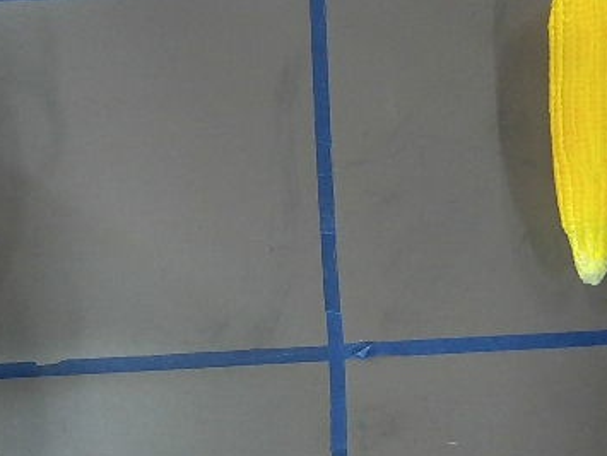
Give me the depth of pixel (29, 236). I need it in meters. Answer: That's 0.500 m.
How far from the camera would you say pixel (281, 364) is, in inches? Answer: That's 19.9 in.
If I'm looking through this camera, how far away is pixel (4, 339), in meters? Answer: The camera is 0.500 m from pixel (4, 339).
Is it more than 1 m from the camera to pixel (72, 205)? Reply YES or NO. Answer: NO
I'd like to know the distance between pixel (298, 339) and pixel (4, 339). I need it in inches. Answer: That's roughly 7.3 in.
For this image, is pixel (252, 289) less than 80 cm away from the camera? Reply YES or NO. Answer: YES
